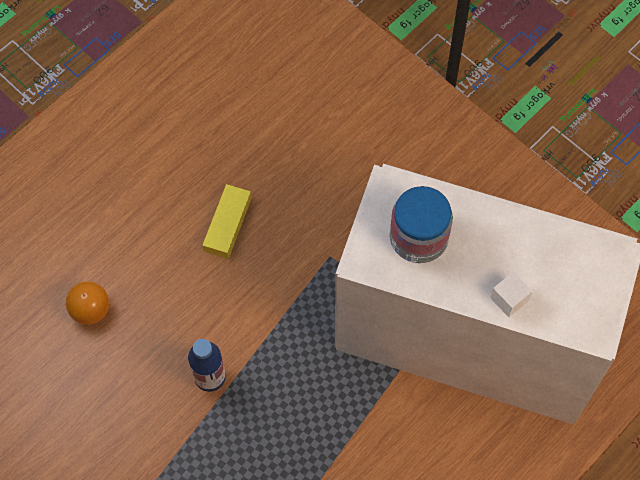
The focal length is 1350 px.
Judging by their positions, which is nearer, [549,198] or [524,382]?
[524,382]

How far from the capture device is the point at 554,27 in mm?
3388

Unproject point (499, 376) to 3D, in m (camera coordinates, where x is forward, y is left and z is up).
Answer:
(2.182, -0.290, -0.221)

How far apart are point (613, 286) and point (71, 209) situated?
995 mm

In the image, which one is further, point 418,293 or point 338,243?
point 338,243

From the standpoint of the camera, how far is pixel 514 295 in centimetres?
196.1

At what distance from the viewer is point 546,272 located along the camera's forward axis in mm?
2019

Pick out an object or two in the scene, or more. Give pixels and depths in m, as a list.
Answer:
- bottle [206, 365]: 2.196 m
- jar [421, 224]: 1.946 m

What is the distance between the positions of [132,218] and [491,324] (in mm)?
758

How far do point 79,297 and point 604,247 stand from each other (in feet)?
2.905

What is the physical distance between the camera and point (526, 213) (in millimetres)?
2057

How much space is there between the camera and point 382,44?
257.6 centimetres

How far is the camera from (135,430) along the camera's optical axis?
7.478 feet

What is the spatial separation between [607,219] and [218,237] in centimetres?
69.9

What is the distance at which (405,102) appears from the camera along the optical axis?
8.288 feet

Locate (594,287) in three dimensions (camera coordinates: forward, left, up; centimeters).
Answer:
(200.9, -40.9, -7.1)

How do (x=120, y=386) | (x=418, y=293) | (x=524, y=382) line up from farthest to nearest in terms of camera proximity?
(x=120, y=386), (x=524, y=382), (x=418, y=293)

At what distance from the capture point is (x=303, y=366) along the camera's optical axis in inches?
91.35
